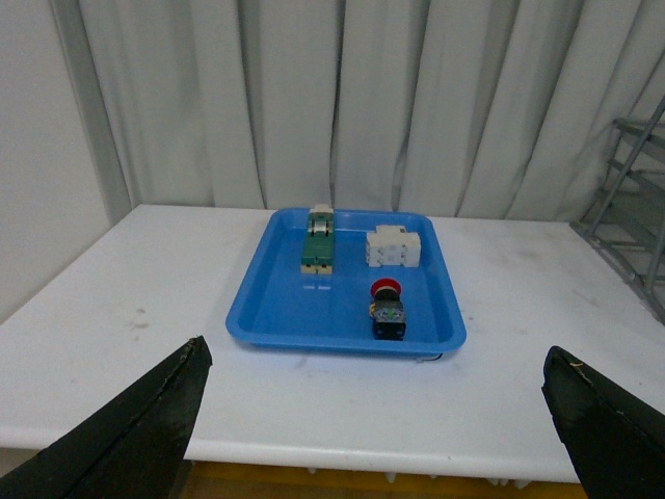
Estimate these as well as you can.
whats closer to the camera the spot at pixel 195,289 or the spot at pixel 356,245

spot at pixel 195,289

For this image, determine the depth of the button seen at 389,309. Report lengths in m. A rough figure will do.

0.47

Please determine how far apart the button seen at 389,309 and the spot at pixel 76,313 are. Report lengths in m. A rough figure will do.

0.38

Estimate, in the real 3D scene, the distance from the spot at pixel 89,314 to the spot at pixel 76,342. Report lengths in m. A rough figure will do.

0.05

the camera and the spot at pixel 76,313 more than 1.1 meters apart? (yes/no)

no

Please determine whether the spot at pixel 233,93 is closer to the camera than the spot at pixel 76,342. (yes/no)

no

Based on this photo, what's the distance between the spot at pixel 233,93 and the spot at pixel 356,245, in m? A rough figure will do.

0.30

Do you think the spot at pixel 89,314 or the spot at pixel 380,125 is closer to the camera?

spot at pixel 89,314

